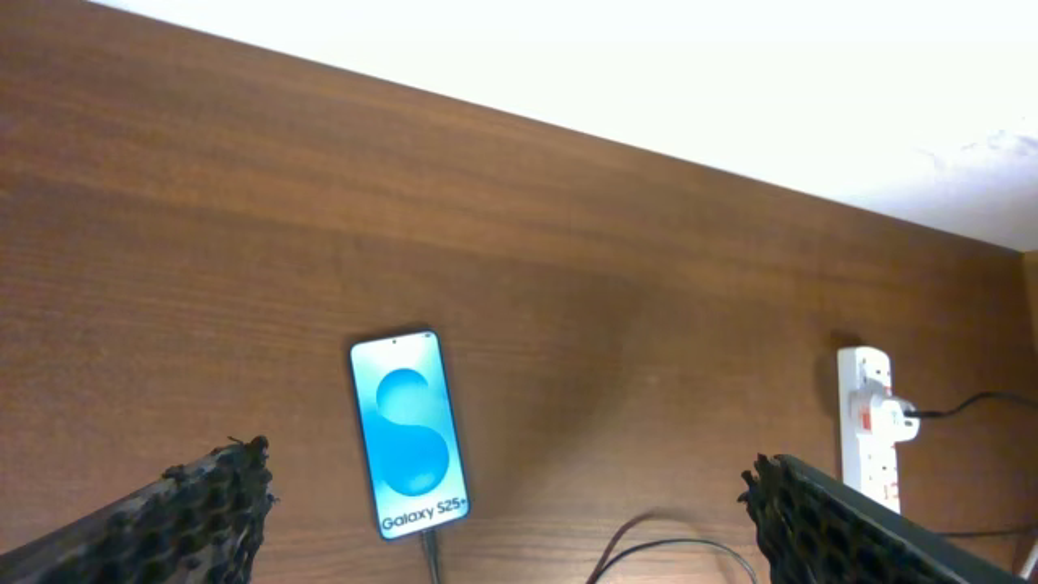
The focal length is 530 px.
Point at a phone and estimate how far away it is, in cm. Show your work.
Pixel: (419, 492)
Edge pixels: (392, 336), (426, 529)
Size in pixels = √((426 - 392)² + (529 - 336)²) = 196 px
Physical size ≈ 15.8 cm
Distance from the camera = focal length · physical size / size in pixels = 530 · 15.8 / 196 = 42.7 cm
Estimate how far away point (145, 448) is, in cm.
36.8
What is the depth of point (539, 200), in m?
0.523
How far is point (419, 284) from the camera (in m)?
0.463
